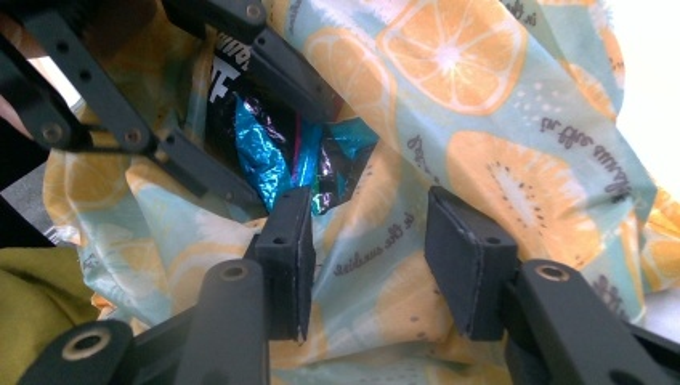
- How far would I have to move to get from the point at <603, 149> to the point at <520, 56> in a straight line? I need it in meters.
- Around 0.03 m
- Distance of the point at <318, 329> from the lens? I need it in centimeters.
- Around 9 cm
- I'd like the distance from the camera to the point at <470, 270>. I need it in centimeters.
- Around 7 cm
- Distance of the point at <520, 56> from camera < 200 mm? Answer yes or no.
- Yes
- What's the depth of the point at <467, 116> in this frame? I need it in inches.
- Around 3 in
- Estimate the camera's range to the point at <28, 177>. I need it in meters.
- Around 1.30 m
